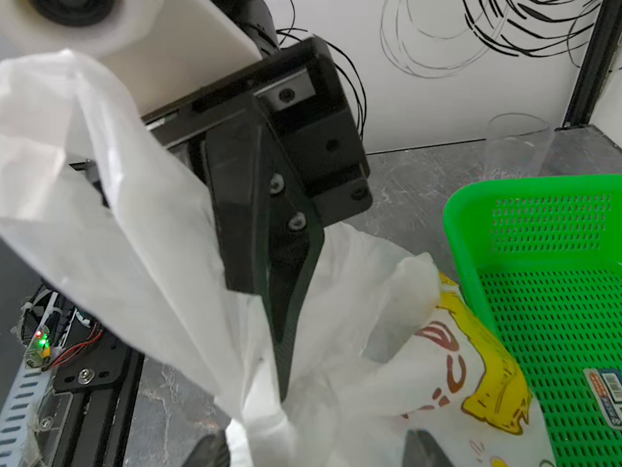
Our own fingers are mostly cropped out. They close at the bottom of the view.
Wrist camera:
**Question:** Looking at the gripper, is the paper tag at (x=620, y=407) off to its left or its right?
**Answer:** Right.

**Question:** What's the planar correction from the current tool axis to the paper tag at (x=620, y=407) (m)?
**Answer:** Right: 0.276 m, down: 0.235 m.

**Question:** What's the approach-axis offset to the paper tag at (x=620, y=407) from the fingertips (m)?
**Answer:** 0.210 m.

